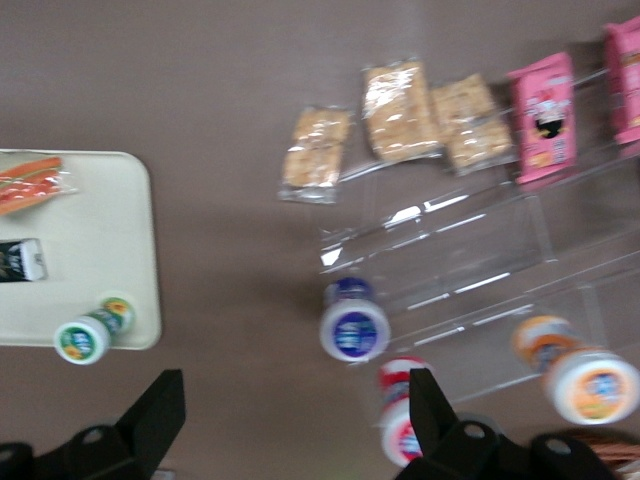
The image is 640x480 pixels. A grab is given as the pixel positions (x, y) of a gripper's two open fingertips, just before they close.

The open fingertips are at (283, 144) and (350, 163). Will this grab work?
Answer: Yes

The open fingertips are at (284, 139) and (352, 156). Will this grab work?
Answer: Yes

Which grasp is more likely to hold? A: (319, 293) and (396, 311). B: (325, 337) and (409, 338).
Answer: A

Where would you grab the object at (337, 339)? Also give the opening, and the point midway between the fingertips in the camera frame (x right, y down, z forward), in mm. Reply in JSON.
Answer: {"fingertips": [[310, 323], [395, 315]], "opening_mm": 81, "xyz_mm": [27, 75, 367]}

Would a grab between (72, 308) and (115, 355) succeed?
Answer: Yes

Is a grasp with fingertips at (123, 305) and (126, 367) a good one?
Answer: No

